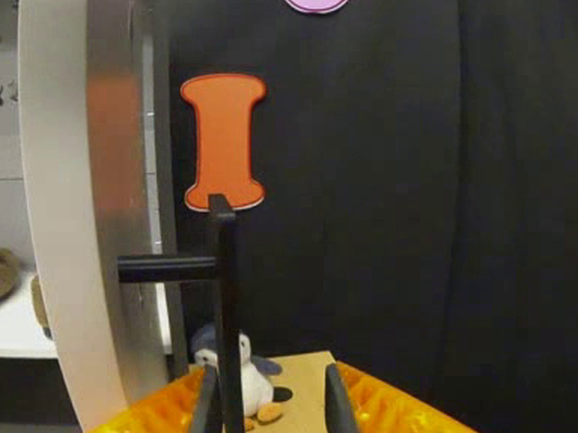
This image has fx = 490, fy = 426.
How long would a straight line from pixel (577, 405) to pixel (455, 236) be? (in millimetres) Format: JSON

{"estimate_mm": 604}

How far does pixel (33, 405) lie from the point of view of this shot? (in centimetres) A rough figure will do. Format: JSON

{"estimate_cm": 60}

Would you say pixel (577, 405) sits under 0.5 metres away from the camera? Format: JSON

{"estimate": false}

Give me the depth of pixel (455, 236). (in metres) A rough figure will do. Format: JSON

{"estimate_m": 1.25}

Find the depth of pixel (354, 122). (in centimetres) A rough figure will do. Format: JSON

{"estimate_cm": 113}

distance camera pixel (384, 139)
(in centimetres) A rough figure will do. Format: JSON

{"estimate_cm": 115}

